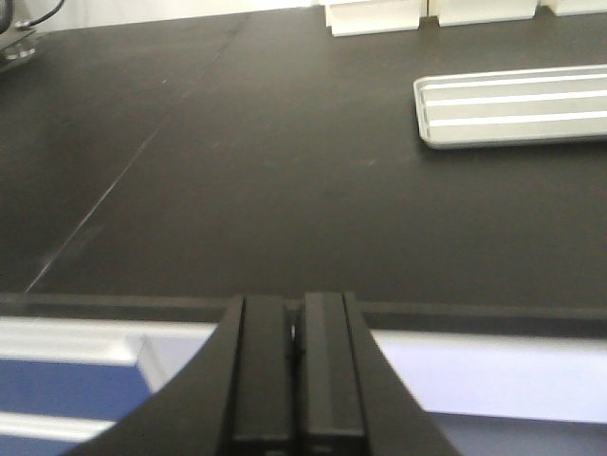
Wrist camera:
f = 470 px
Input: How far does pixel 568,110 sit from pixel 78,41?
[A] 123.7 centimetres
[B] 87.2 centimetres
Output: [B] 87.2 centimetres
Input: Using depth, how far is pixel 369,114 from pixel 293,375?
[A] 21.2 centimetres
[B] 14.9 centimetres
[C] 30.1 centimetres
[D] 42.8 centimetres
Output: [D] 42.8 centimetres
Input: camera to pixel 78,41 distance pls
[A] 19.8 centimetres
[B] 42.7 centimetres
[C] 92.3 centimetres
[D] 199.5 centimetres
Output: [C] 92.3 centimetres
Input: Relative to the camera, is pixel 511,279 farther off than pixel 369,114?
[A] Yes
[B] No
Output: [B] No
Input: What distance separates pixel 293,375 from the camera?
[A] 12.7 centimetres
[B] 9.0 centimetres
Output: [B] 9.0 centimetres
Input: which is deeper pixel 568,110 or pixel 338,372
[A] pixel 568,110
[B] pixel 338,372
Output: [A] pixel 568,110
